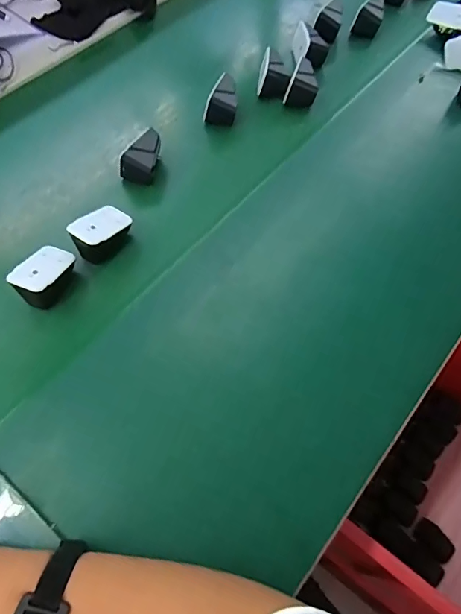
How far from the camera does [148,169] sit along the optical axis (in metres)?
0.536

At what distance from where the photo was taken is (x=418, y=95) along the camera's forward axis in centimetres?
65.4

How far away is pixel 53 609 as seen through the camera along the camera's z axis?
0.949ft

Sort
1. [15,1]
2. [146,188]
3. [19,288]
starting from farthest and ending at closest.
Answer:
[15,1] > [146,188] > [19,288]

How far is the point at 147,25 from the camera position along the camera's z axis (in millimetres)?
732

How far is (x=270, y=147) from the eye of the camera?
2.015 ft

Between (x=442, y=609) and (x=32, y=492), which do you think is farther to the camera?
(x=442, y=609)

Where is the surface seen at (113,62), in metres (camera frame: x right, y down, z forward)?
(-0.187, -0.391, 0.687)

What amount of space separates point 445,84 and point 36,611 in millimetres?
809

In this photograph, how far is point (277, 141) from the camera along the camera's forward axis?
0.618 meters

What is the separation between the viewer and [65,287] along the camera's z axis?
0.482 meters

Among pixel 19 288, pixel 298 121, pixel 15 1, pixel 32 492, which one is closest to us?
pixel 32 492

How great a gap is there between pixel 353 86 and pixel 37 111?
469 mm

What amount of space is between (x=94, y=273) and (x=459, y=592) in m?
0.776

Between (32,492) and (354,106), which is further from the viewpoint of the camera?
(354,106)

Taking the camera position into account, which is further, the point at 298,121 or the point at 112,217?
the point at 298,121

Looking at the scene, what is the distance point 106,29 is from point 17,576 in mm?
754

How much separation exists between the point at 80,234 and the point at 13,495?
26.6 cm

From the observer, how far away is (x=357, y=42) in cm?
73.4

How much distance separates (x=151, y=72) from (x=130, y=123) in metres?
0.110

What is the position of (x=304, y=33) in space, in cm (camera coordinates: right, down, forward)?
(11.2, -41.7, 66.1)

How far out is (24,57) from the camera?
66.2 cm

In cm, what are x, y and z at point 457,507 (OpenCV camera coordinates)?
(41.9, 36.9, 79.9)
